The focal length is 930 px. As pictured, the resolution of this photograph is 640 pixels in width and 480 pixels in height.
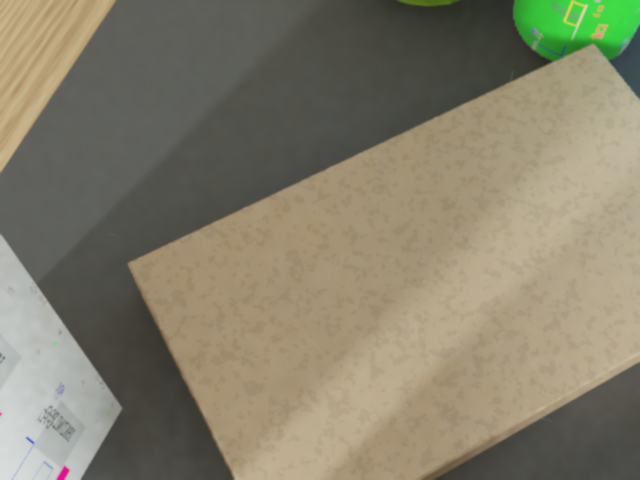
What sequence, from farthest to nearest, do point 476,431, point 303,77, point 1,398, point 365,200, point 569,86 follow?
point 303,77, point 569,86, point 365,200, point 476,431, point 1,398

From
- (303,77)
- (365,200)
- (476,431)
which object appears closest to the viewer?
(476,431)

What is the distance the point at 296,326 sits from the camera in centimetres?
32.2

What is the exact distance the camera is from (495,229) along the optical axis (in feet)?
1.112

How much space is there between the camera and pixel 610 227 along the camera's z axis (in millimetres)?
340

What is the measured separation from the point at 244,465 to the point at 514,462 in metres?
0.099

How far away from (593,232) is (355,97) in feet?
0.380

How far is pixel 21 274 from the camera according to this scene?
0.705ft

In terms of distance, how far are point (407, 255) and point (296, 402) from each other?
6.7cm

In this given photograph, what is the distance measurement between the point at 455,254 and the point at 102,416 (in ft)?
0.447

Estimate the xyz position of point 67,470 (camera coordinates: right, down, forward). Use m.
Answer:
(-0.084, 0.076, 0.307)

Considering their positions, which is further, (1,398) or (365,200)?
(365,200)

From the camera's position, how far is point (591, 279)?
331mm

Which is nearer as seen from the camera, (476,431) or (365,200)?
(476,431)

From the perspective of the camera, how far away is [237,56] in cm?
40.0

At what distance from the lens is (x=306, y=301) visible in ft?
1.068

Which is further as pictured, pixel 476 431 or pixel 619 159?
pixel 619 159

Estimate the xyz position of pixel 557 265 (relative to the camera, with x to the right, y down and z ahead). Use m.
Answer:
(0.085, 0.009, 0.333)

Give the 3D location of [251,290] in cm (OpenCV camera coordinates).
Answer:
(-2.4, 1.8, 32.7)

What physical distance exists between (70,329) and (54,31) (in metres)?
0.975

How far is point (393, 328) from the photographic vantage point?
0.322 meters

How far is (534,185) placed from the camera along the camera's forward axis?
347mm
